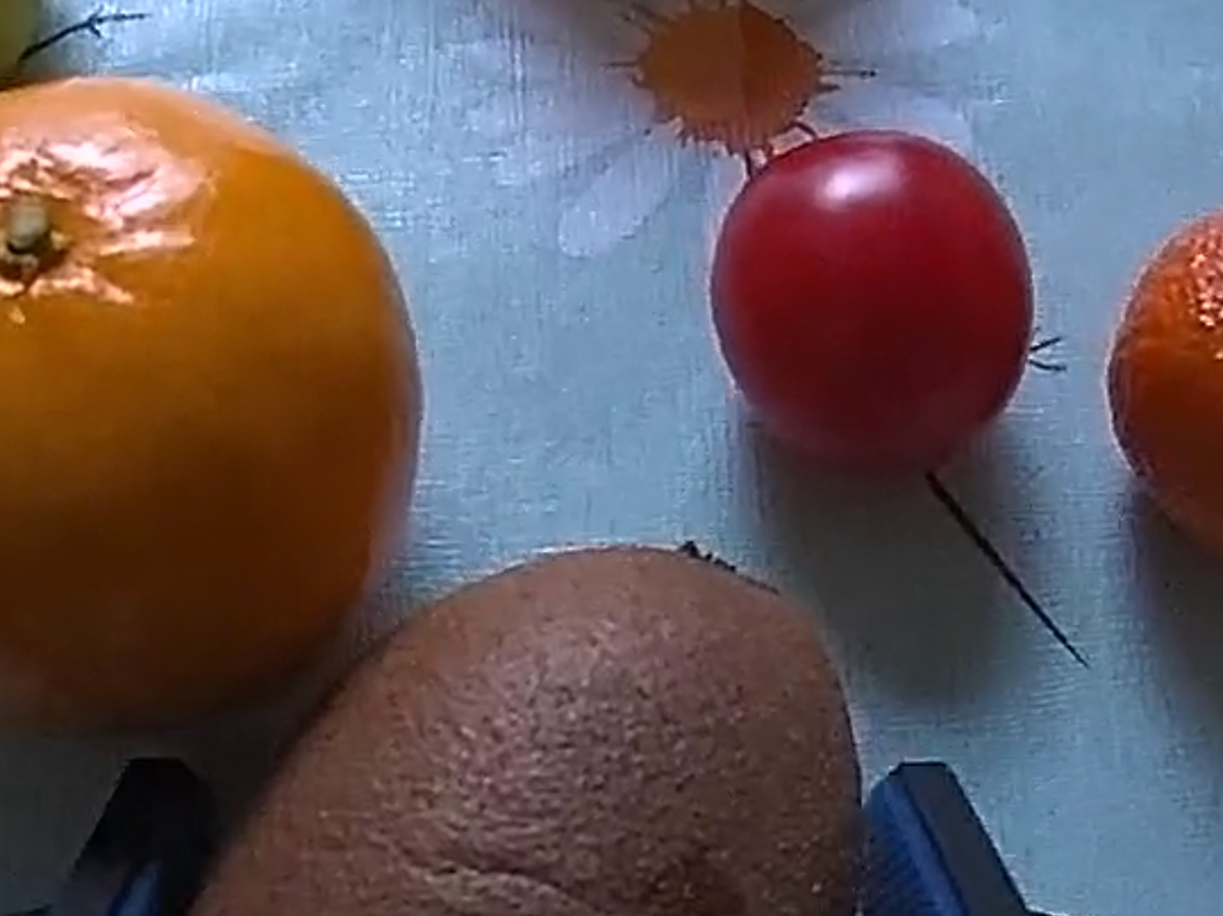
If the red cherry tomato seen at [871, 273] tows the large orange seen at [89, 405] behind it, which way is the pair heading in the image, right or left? right
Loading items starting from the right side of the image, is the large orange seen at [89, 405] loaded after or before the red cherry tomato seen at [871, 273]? after
